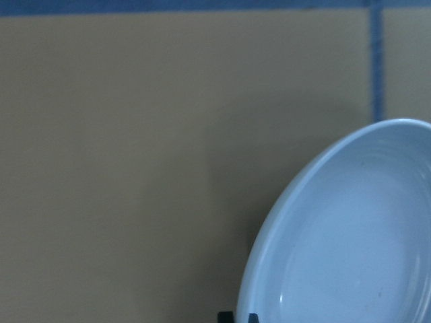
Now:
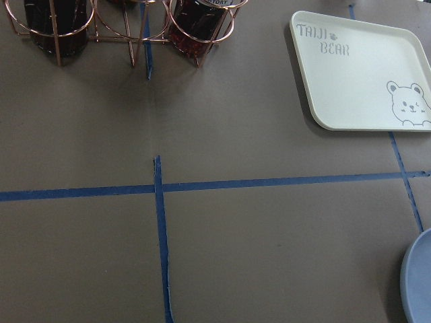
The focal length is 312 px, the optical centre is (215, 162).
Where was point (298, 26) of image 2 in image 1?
out of view
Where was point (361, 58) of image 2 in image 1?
out of view
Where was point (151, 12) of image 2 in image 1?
out of view
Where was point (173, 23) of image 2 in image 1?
out of view
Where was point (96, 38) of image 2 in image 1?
out of view
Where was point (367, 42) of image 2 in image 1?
out of view
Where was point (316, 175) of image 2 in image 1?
out of view
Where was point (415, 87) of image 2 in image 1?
out of view
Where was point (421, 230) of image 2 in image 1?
out of view
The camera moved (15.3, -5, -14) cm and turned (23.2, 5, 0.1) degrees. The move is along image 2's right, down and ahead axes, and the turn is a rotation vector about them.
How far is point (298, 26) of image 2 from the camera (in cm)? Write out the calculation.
In image 1: out of view, so can't triangulate
Estimated depth ≈ 52.7 cm
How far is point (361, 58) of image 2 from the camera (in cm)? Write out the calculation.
In image 1: out of view, so can't triangulate
Estimated depth ≈ 55.6 cm
